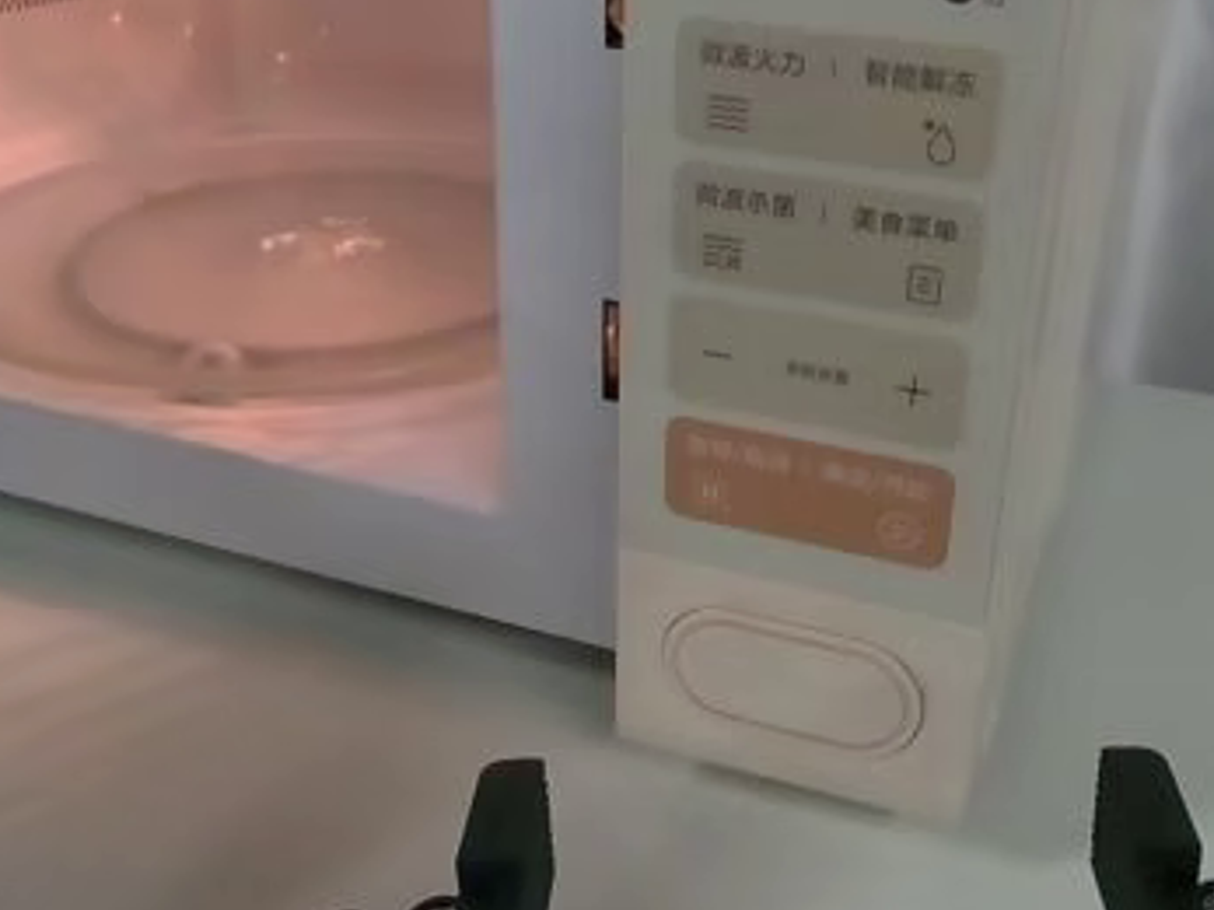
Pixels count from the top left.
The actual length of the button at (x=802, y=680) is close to 6 cm.
